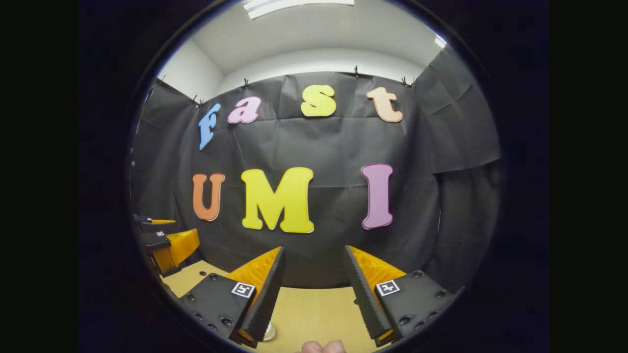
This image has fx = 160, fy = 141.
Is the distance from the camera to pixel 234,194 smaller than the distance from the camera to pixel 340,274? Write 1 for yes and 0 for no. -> 0
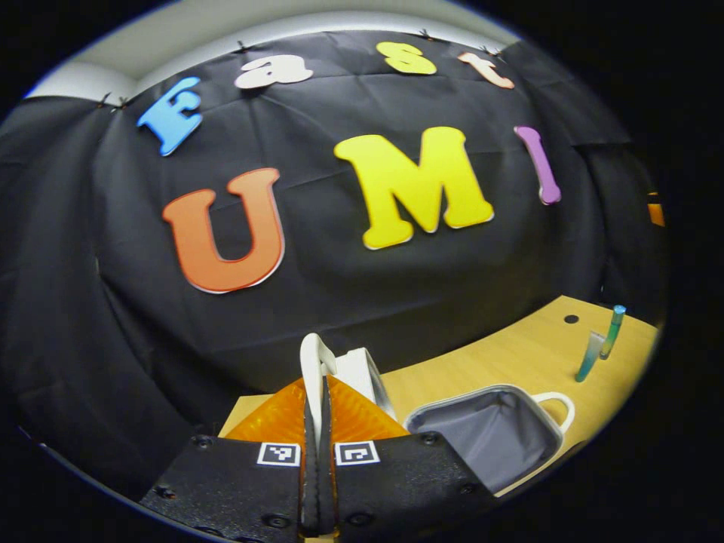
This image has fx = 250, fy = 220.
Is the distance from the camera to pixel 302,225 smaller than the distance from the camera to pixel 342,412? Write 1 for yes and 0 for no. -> 0
